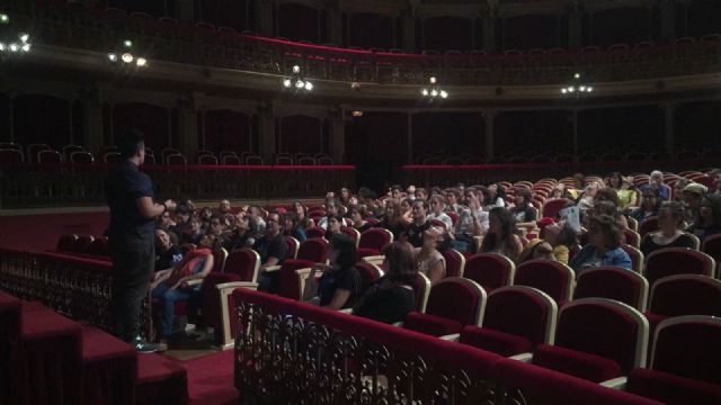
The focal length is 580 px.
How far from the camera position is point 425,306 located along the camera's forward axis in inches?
128

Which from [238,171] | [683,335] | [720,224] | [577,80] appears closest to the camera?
[683,335]

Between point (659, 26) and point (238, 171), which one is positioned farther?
point (659, 26)

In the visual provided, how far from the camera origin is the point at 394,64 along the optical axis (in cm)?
1395

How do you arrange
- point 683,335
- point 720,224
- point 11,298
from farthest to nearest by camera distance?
point 720,224
point 11,298
point 683,335

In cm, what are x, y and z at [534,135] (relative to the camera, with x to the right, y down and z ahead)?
(504, -194, 1686)

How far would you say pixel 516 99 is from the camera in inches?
589

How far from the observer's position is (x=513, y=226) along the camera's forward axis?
4613 millimetres

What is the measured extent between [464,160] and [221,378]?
12470mm

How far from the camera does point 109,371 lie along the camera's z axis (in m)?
2.54

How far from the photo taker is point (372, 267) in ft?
13.4

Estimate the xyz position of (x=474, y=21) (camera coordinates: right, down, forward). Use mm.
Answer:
(3379, -5343, 17203)

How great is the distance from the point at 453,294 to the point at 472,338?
450 mm

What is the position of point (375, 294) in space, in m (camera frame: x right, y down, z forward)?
(0.08, 0.51, 3.21)

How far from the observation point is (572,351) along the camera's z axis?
7.35ft

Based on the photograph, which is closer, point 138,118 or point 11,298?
point 11,298

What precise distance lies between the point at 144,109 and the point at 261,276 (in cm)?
895

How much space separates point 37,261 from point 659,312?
4542 mm

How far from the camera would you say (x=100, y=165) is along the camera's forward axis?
30.1 feet

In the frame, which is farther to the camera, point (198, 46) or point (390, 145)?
point (390, 145)

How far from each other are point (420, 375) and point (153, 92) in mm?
12253

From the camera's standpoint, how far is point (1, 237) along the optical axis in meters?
7.94

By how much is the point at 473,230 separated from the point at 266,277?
2448 millimetres
